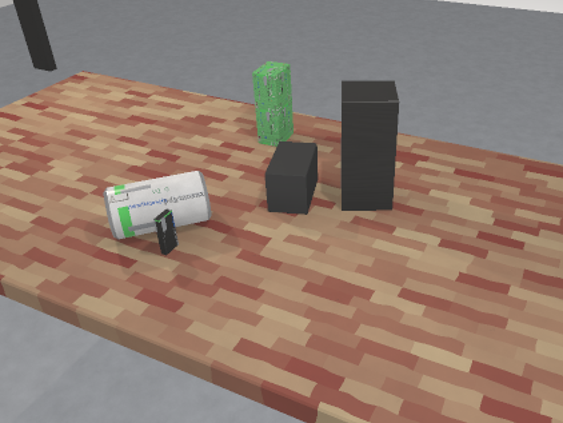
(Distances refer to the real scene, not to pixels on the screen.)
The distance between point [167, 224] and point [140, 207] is 0.042 metres.
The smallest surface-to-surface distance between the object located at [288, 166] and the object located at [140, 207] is 0.075 metres.
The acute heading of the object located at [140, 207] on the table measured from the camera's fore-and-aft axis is 76°.
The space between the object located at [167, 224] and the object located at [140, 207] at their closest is 0.011 metres.
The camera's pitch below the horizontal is 35°.
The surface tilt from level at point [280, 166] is 0°.
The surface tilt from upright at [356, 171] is 0°.
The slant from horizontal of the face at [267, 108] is 90°.
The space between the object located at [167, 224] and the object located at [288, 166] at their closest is 0.126 metres.
